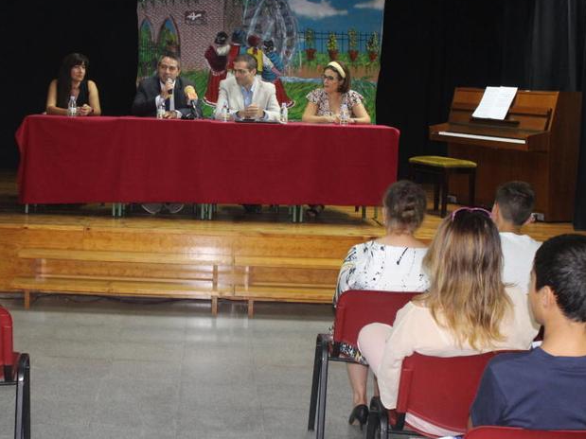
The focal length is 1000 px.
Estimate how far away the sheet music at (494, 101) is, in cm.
806.2
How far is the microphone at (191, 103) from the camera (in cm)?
698.0
